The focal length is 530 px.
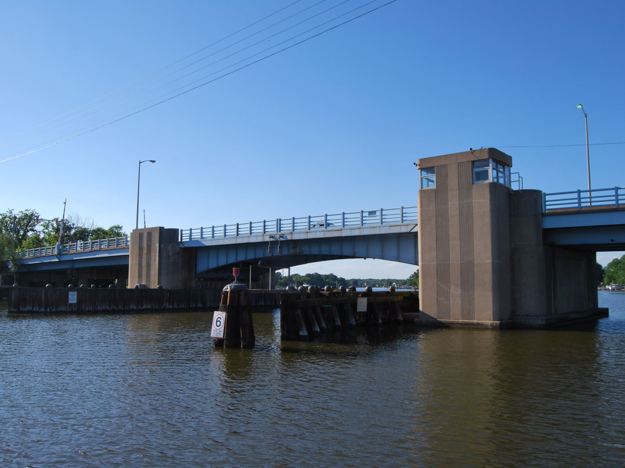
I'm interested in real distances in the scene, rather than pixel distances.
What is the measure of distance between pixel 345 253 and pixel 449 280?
480 inches

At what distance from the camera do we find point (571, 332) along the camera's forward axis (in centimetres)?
2790

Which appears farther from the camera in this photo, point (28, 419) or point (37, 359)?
point (37, 359)

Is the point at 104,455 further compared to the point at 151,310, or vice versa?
the point at 151,310

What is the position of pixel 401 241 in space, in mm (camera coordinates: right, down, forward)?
(6138, 551, 36967)

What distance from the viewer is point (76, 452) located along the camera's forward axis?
8824 mm

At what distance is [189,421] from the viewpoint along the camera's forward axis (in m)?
10.7

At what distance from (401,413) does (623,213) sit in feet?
72.9

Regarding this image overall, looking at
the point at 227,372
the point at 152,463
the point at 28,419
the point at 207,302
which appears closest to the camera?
the point at 152,463

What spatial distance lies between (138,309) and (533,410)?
126 feet

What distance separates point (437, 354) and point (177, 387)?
10.1m

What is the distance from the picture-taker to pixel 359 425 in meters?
10.4

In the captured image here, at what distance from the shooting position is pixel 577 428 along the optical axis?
410 inches

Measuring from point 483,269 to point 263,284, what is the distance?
3916 centimetres

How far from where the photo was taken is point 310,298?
90.6 ft

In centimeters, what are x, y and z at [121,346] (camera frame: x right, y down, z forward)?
(-791, 468, 2185)

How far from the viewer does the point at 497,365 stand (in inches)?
688

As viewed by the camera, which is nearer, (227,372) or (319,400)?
(319,400)

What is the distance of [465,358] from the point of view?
61.8 ft

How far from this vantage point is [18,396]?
1269cm

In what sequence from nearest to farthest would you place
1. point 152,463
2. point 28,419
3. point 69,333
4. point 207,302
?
point 152,463 → point 28,419 → point 69,333 → point 207,302

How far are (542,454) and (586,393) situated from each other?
5.50 metres

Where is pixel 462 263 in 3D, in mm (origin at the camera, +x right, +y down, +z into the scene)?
(8301, 1653, 29616)
